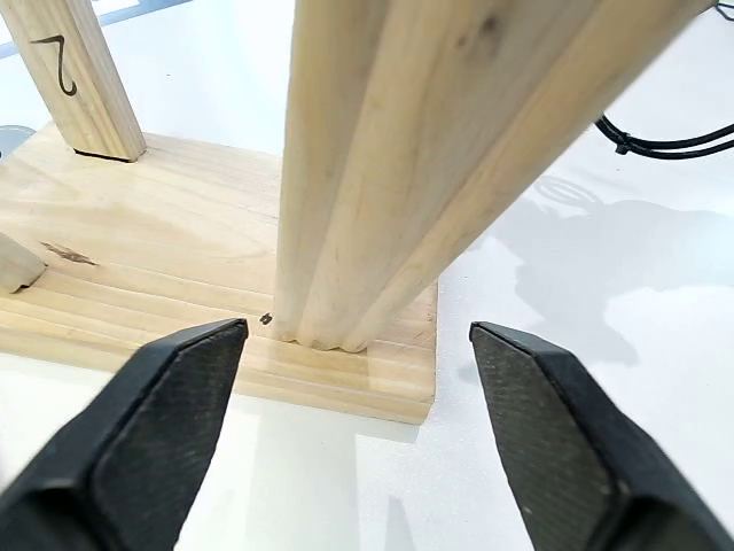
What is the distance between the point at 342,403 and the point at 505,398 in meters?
0.081

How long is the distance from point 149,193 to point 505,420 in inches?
7.64

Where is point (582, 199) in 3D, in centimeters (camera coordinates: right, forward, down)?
(16.2, 26.2, -7.6)

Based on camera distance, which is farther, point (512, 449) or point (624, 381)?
point (624, 381)

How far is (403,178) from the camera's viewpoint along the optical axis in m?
0.064

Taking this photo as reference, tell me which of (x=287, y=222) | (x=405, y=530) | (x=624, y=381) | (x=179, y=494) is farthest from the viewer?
(x=624, y=381)

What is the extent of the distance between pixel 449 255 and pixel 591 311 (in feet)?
0.528

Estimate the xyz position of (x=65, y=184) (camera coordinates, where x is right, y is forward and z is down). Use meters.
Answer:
(-0.155, 0.180, -0.060)

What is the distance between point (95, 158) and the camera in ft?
0.634

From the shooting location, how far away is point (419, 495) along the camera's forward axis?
14.0 centimetres

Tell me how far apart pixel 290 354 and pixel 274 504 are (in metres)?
0.057

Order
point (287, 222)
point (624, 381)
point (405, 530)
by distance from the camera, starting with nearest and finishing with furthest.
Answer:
point (287, 222) < point (405, 530) < point (624, 381)

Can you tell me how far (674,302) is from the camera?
213 millimetres

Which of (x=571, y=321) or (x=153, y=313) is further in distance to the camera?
(x=571, y=321)

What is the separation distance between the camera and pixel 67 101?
171mm

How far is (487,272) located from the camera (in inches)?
8.33

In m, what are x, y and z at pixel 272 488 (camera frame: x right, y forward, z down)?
(-0.037, 0.136, 0.073)

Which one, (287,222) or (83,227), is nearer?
(287,222)

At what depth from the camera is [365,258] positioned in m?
0.086

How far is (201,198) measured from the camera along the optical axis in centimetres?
18.3

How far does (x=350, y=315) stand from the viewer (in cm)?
11.4
